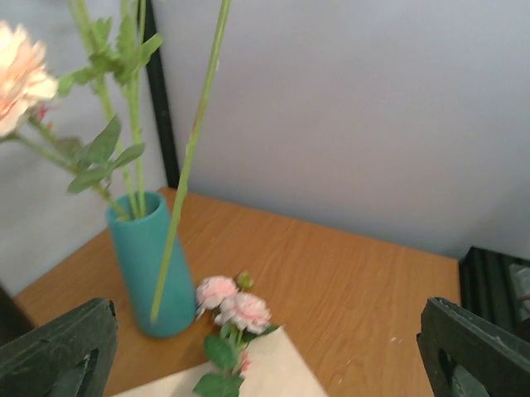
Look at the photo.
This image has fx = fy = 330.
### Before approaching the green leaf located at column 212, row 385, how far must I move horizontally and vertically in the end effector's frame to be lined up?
left 6.1 cm, down 27.7 cm

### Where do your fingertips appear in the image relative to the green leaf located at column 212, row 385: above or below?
above

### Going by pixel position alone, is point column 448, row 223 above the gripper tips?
yes

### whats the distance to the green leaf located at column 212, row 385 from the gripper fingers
33.2 cm

